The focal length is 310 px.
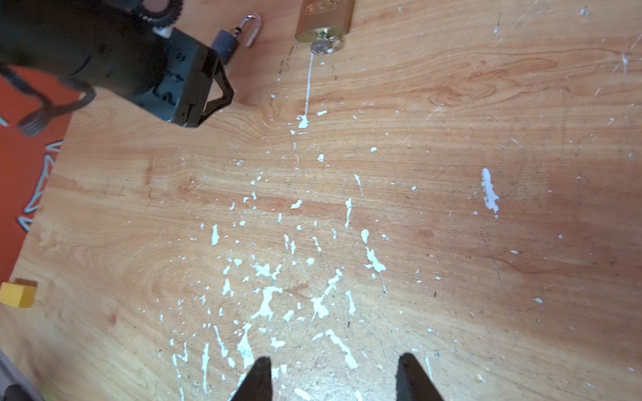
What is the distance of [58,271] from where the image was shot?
0.482m

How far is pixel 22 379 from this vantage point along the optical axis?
455mm

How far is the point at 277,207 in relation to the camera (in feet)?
0.954

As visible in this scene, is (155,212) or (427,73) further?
(155,212)

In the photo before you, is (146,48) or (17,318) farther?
(17,318)

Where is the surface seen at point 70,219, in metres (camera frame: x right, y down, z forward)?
(-0.389, 0.027, 0.505)

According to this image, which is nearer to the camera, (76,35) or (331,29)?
(76,35)

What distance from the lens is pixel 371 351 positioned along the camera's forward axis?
8.44 inches

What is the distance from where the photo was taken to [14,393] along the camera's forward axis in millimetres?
447

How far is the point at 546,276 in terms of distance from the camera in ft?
0.566

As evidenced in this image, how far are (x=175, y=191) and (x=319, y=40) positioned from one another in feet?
0.766

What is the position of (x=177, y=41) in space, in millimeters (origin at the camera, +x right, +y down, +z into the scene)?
(-114, -119, 251)

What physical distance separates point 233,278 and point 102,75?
0.596 ft

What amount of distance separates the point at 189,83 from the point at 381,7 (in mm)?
184

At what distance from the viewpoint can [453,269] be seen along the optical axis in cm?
19.9

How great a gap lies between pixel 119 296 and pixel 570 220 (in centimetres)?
44.8

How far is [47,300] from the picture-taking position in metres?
0.477

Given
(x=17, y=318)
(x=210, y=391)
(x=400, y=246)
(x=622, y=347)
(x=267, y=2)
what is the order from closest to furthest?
1. (x=622, y=347)
2. (x=400, y=246)
3. (x=210, y=391)
4. (x=267, y=2)
5. (x=17, y=318)

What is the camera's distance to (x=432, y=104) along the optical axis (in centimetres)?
23.5

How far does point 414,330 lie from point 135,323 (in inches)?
12.18

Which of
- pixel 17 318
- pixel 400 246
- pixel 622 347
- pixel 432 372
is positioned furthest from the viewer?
pixel 17 318

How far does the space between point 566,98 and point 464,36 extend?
8.7 cm

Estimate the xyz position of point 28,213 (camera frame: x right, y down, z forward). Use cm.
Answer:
(-55.9, 2.3, 62.4)
